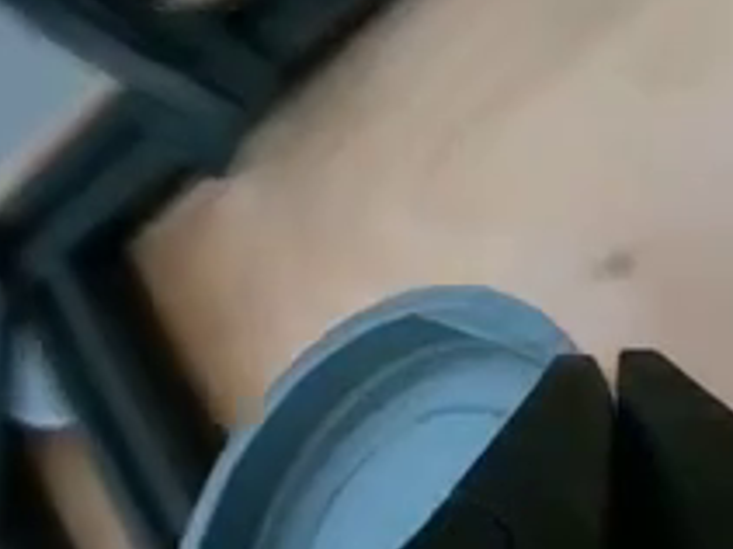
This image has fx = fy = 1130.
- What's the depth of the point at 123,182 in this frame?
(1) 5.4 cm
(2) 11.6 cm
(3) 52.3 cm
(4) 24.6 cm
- 4
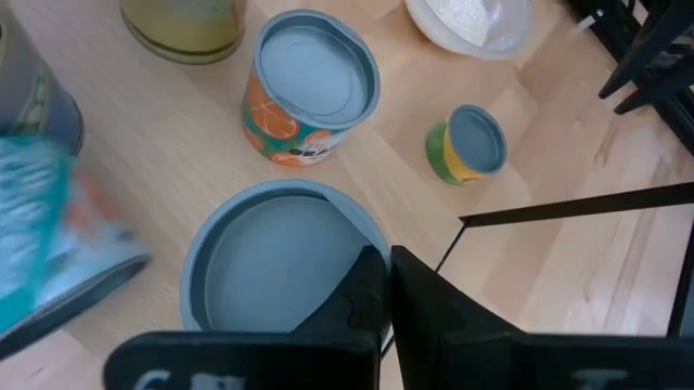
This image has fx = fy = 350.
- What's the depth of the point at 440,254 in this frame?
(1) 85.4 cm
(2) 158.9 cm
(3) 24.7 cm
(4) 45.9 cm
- 3
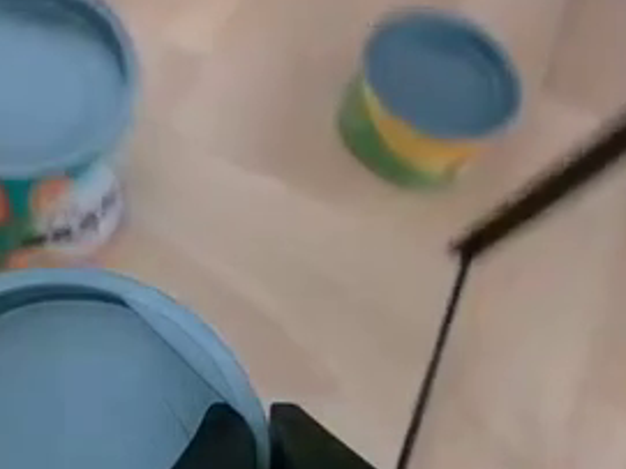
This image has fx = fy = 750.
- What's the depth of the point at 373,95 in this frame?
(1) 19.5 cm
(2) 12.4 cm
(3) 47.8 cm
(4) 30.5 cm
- 4
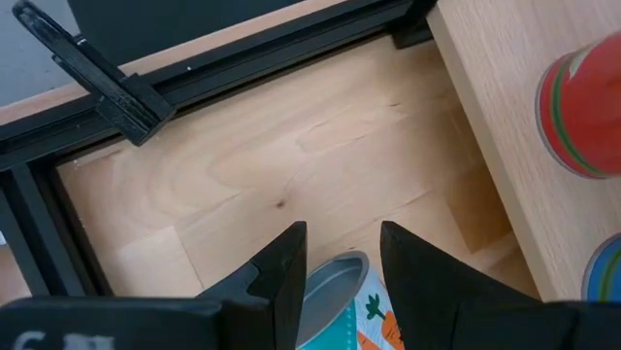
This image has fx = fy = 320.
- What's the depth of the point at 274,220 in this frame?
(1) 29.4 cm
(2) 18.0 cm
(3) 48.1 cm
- 2
